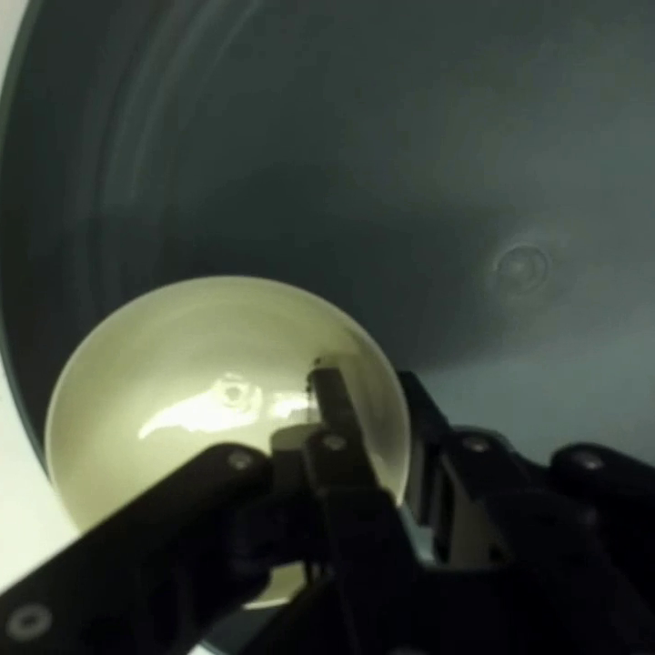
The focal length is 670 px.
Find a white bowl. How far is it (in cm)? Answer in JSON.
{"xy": [182, 380], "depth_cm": 15.9}
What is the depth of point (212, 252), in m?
0.176
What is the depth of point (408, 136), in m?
0.165
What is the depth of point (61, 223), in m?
0.171
